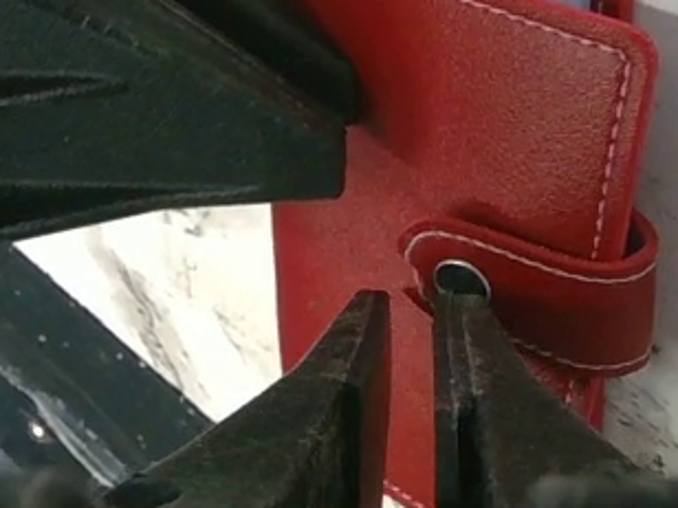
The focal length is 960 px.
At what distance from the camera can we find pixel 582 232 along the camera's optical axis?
0.435 feet

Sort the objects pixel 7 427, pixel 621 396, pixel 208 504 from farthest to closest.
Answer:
pixel 7 427
pixel 621 396
pixel 208 504

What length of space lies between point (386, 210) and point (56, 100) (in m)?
0.056

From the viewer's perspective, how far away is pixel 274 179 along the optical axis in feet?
0.485

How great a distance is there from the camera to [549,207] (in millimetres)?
135

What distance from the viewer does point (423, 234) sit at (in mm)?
152

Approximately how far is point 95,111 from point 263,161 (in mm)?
25

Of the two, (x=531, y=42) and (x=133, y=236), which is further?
(x=133, y=236)

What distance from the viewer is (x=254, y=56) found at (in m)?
0.151

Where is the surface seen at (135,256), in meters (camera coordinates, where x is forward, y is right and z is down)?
(0.280, -0.056, 0.000)

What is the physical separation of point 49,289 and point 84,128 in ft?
0.675

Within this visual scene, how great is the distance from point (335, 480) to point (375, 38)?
8.2 cm

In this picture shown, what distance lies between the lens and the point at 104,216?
0.152 meters

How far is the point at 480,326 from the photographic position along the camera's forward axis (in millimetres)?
124

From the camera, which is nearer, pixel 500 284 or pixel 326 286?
pixel 500 284

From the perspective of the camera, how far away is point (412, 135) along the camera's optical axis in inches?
5.95

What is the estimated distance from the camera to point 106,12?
0.418 ft

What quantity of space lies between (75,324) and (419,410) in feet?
0.616

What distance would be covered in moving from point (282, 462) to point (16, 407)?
346 millimetres

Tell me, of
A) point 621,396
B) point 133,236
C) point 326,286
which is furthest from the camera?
point 133,236

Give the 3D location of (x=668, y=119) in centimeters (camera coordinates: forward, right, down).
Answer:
(13.5, 4.9, -2.0)

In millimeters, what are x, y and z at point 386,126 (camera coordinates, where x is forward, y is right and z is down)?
(155, 8, -21)

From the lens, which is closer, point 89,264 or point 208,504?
point 208,504
